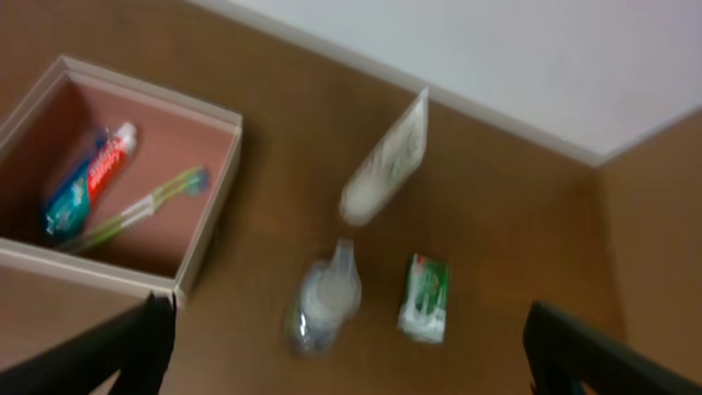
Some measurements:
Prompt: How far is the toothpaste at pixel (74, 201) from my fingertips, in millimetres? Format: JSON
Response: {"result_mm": 411}

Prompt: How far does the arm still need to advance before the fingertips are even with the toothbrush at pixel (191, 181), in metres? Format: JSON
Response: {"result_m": 0.333}

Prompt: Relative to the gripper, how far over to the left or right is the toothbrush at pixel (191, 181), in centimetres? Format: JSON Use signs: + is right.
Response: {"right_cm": -19.5}

